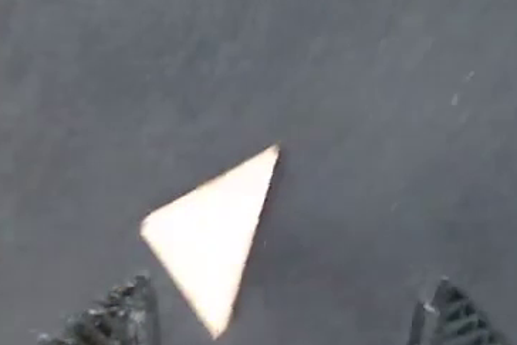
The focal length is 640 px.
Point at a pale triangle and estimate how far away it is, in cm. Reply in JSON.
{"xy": [212, 236], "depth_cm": 16.0}
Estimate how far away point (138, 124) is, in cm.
14.7
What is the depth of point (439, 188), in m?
0.165
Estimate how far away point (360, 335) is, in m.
0.177
